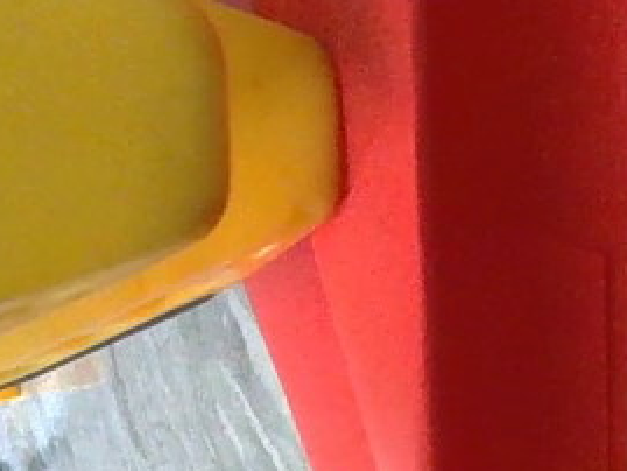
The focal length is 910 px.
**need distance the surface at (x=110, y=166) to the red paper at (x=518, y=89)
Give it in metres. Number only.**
0.038

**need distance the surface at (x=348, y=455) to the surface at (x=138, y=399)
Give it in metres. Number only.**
0.108

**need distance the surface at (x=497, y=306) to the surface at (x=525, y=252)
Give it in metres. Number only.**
0.006

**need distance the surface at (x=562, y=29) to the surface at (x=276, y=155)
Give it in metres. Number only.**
0.026

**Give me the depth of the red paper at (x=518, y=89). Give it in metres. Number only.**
0.079

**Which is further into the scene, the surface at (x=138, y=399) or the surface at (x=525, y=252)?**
surface at (x=138, y=399)

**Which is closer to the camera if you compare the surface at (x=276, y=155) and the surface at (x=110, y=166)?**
surface at (x=110, y=166)

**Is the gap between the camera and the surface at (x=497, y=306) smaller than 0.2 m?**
Yep.

